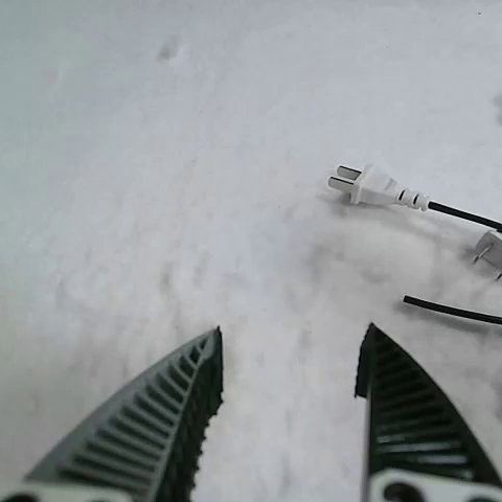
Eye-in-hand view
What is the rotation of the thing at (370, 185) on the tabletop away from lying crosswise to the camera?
approx. 27°
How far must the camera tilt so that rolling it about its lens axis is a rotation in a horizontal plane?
approx. 34°
